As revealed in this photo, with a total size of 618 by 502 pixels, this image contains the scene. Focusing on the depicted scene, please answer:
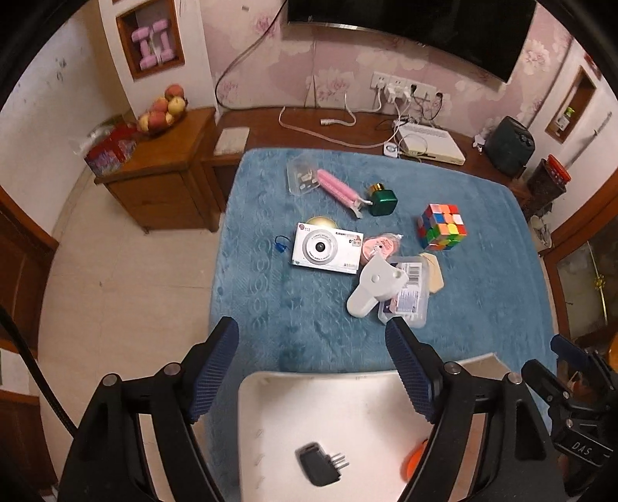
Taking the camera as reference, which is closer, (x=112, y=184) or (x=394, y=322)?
(x=394, y=322)

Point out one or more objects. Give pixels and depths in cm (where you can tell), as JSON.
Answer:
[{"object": "white tray", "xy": [347, 390], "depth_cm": 25.6}, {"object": "clear packet", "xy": [405, 297]}, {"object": "black plug adapter", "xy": [320, 463]}, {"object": "blue-covered worktop", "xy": [263, 309], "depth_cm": 29.7}]

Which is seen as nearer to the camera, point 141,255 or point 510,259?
point 510,259

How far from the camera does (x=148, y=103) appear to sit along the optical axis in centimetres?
73.1

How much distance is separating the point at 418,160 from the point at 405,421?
3.033 feet

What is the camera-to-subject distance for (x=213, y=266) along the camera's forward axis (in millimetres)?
1012

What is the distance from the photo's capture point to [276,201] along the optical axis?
36.7cm

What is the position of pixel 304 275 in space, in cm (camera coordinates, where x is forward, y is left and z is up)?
(31.8, 0.7, -2.3)

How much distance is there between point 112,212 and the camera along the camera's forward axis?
3.651 feet

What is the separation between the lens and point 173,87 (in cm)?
66.8

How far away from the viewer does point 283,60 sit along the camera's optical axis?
0.755 metres

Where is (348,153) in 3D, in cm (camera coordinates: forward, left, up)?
(42.4, -7.4, 20.4)

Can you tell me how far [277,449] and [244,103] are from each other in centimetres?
126.7

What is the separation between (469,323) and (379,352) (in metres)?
0.158

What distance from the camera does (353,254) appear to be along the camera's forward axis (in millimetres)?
307

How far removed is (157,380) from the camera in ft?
0.208

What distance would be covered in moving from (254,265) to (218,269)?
52mm

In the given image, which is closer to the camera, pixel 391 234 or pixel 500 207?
pixel 391 234
